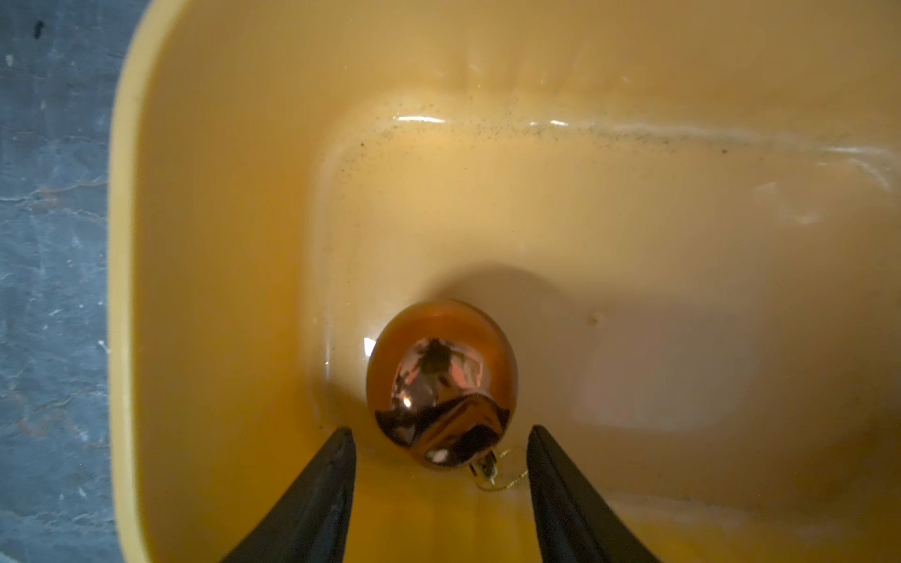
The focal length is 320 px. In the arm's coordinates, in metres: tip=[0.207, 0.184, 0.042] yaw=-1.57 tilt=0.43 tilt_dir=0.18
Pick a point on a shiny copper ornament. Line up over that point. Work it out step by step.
Shiny copper ornament: at (441, 385)
Spot straight below the gripper: (445, 453)
Offset right in the image ≈ 0.000 m
Offset up in the image ≈ 0.023 m
Image right, in the arm's axes = (cos(yaw), sin(yaw)) = (cos(-1.57), sin(-1.57)) = (0.001, -1.000)
Image up, in the arm's axes = (-sin(yaw), cos(yaw)) = (1.000, 0.001)
Move = offset right * image right + offset up * image up = 0.000 * (0.001, -1.000) + 0.023 * (1.000, 0.001) = (0.023, 0.000) m
New position = tip + move = (0.207, 0.184) + (0.023, 0.000) = (0.230, 0.184) m
Length of the move = sqrt(0.023^2 + 0.000^2) = 0.023 m
Lined up to begin with (within 0.02 m)? 0.023 >= 0.02, so no
